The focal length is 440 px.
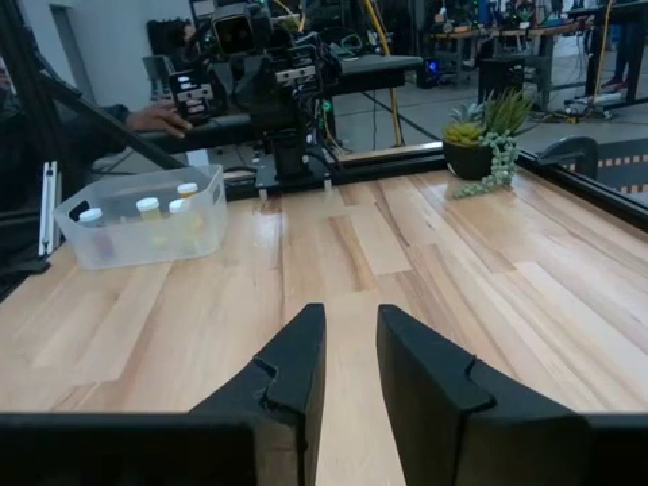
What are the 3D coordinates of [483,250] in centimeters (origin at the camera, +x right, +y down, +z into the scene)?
(17.6, 0.8, 48.6)

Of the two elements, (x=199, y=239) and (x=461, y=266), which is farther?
(x=199, y=239)

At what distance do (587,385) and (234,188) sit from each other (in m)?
0.588

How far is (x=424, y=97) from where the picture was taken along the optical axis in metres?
4.758

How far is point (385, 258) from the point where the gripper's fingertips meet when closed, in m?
0.392

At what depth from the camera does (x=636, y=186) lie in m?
2.638

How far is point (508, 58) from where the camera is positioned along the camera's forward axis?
4.311 metres

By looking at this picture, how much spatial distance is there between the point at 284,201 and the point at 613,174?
9.584 feet

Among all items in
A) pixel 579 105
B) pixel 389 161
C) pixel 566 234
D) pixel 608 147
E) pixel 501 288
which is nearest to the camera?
pixel 501 288

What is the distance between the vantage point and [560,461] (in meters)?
0.042

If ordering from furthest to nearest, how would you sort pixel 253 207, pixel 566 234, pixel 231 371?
pixel 253 207 > pixel 566 234 > pixel 231 371

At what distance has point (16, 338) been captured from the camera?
1.418 feet

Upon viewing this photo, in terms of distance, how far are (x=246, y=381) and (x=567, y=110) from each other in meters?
4.731

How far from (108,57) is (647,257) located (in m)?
4.818

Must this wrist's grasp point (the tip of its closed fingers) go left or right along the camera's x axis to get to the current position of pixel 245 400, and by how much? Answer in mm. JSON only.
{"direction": "left", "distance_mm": 19}

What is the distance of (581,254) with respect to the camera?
0.456 metres

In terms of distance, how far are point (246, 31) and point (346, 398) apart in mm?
426

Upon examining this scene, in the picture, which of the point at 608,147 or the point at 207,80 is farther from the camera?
the point at 608,147

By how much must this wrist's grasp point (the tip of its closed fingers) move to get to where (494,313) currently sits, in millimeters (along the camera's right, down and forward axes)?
(141, 43, 274)

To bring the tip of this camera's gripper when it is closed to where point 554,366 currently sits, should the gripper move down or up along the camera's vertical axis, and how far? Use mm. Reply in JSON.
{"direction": "down", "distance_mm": 73}

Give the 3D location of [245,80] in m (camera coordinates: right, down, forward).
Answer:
(-0.094, -0.193, 0.516)

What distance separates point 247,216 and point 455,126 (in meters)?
0.357

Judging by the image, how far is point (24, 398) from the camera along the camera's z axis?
352mm

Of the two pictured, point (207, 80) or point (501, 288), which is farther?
point (207, 80)

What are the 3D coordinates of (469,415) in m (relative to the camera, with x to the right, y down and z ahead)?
(0.020, 0.024, 0.060)

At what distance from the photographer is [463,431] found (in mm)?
62

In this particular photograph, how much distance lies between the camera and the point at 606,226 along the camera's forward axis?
505mm
